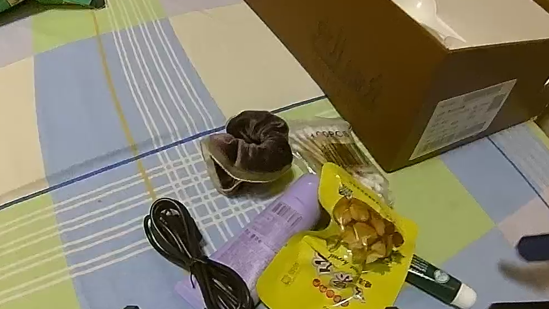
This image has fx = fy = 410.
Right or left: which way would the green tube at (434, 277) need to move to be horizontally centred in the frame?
left
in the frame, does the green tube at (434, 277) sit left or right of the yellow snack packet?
right
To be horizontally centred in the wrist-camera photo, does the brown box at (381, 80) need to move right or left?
left
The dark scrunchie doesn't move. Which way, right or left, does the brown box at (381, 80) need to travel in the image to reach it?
left
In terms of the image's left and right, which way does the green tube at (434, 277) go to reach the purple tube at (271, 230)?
left
